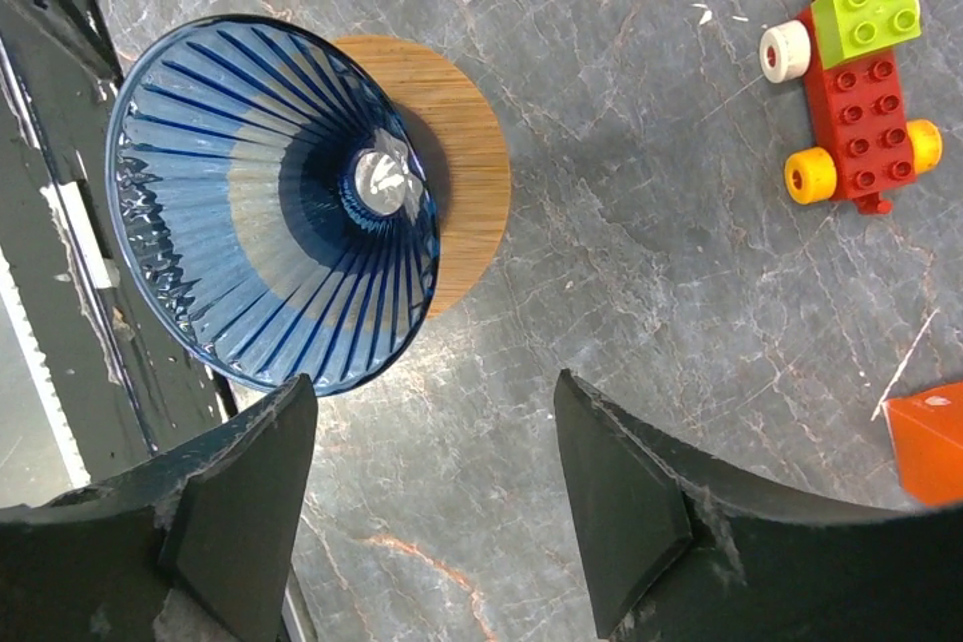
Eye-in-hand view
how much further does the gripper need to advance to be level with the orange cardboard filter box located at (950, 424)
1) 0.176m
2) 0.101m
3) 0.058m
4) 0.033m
3) 0.058m
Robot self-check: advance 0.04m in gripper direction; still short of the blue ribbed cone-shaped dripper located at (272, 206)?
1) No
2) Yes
2) Yes
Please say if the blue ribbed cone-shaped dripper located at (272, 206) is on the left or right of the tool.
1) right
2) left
2) left
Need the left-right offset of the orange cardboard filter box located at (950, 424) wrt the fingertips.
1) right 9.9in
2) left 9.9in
1) right 9.9in
